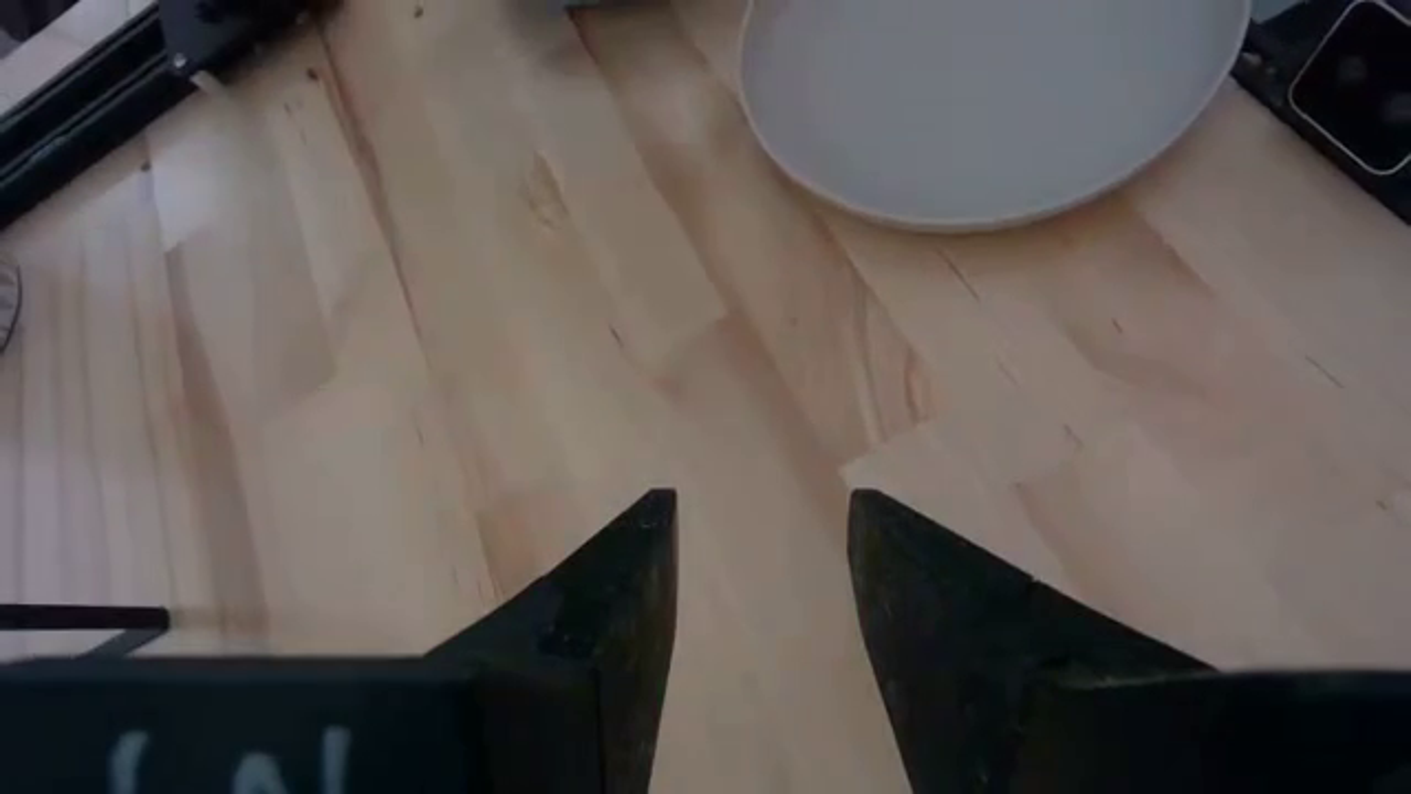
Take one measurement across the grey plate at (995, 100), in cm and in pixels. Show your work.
True span: about 17.1 cm
Edge pixels: (746, 114), (1198, 114)
Span in the image = 1198 - 746 = 452 px
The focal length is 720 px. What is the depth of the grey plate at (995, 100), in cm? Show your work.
Depth = focal length * true span / span in the image = 720 * 17.1 / 452 = 27.2 cm
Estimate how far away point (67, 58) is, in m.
0.511
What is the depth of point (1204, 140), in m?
0.254
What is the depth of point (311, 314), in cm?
36.7
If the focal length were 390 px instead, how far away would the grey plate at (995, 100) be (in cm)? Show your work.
Depth = focal length * true span / span in the image = 390 * 17.1 / 452 = 14.8 cm
